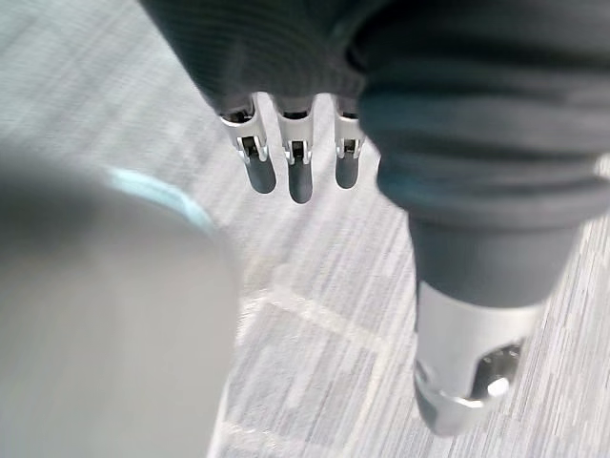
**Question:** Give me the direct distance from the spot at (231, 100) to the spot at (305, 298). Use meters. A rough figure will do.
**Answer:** Just about 0.56 meters.

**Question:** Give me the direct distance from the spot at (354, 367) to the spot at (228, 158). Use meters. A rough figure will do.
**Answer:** Just about 0.54 meters.

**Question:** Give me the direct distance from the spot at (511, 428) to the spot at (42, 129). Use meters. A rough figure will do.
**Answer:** Just about 1.51 meters.

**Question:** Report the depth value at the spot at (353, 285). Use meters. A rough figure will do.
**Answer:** Its depth is about 0.68 meters.

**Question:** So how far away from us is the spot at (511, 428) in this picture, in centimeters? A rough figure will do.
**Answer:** It's about 102 centimeters away.

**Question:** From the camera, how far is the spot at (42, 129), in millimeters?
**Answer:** Estimated at 406 millimeters.

